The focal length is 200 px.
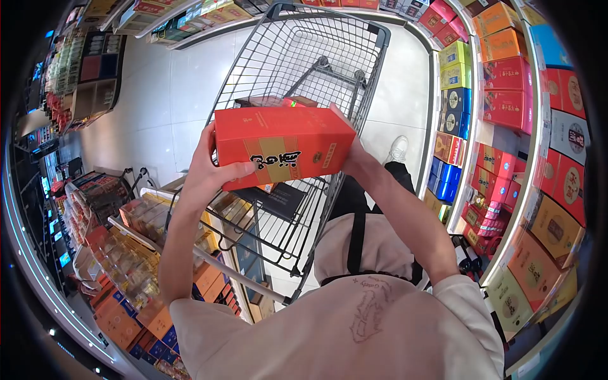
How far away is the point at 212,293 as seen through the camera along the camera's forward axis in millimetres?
1064

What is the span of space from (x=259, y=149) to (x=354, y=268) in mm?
324

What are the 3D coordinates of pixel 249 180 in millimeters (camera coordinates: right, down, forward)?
(-80, -16, 295)

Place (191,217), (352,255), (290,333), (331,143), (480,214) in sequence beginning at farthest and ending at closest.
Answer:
1. (480,214)
2. (352,255)
3. (331,143)
4. (191,217)
5. (290,333)

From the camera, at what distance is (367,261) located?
39.8cm

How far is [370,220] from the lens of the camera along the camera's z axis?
0.51 meters

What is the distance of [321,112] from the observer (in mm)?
348

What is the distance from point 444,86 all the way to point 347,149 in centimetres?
100.3

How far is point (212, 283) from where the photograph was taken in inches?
41.63

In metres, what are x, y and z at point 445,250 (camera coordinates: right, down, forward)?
(0.246, 0.104, 0.254)

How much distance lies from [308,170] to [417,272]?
14.79 inches

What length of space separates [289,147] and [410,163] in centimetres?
123.1

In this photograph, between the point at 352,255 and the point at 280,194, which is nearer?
the point at 352,255

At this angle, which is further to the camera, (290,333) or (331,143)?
(331,143)

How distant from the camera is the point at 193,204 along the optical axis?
258 mm

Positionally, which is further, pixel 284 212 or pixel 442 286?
pixel 284 212

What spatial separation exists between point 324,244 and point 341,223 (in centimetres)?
7.7

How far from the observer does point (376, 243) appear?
0.41 meters

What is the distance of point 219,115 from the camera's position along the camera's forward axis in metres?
0.27

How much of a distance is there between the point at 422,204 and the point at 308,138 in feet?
0.72

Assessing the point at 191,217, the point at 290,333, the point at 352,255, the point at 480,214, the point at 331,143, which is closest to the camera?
the point at 290,333

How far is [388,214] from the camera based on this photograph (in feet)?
1.10

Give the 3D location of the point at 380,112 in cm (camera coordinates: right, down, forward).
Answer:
(56.3, -55.2, 122.9)
